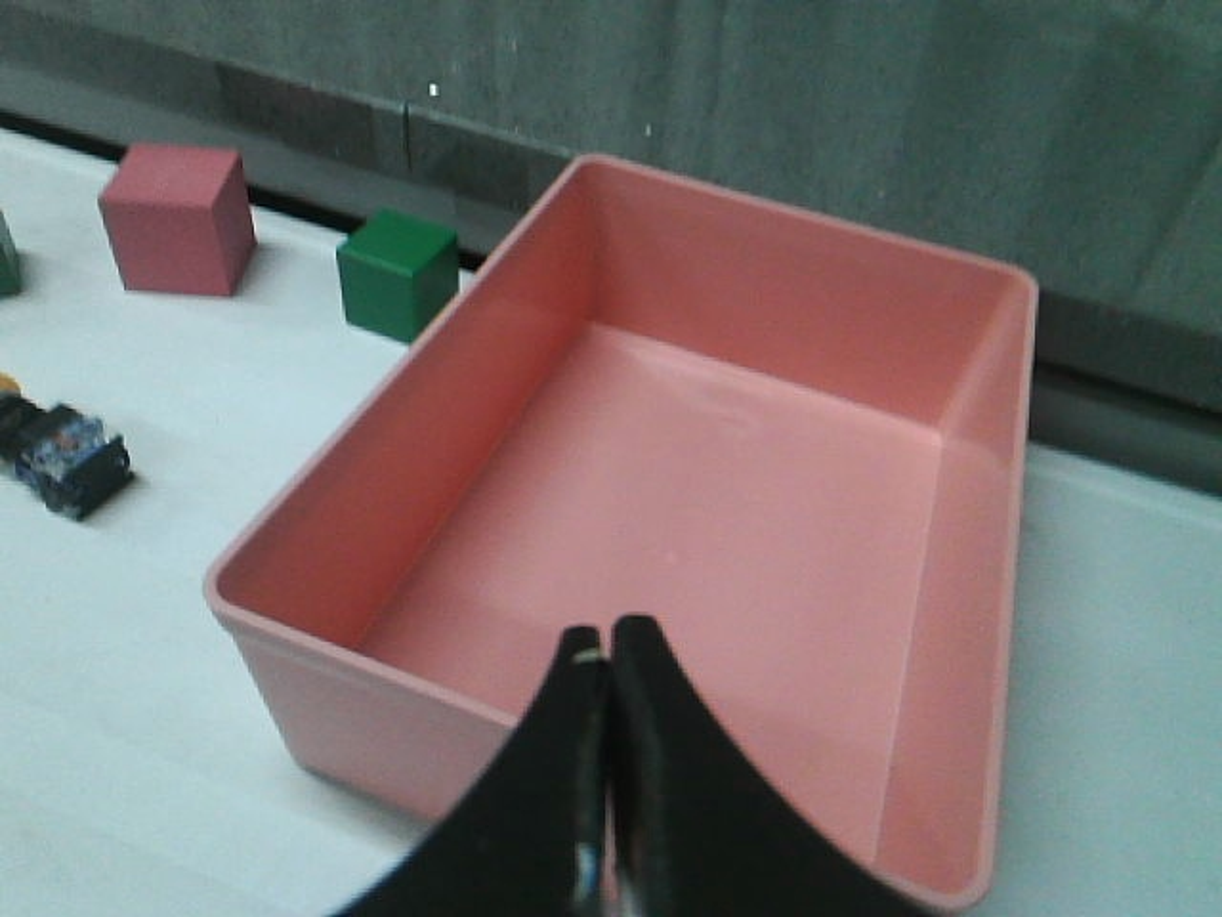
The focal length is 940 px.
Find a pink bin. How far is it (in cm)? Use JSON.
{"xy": [707, 409], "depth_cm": 51.9}
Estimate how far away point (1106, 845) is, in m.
0.364
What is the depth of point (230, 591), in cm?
29.6
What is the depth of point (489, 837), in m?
0.070
